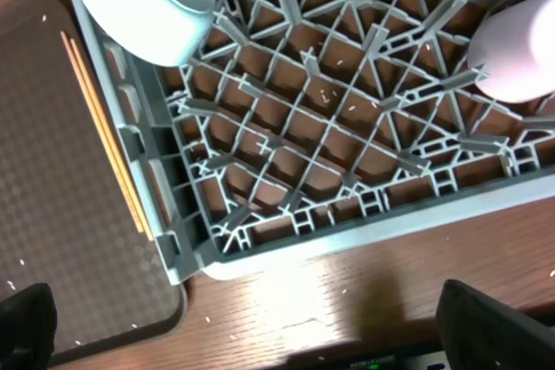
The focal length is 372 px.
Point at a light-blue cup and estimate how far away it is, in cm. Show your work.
Position in the image: (147, 14)
Edges: (95, 20), (214, 20)
Apparent size = 214 - 95 = 119 px
Real size ~ 9.2 cm
Depth = focal length * real size / apparent size = 372 * 9.2 / 119 = 28.8 cm
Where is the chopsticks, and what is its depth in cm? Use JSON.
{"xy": [105, 135], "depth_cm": 41.0}
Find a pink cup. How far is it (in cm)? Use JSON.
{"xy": [550, 45], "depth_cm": 22.5}
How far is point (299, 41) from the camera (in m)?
0.35
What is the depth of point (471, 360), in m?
0.08
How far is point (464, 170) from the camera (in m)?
0.33
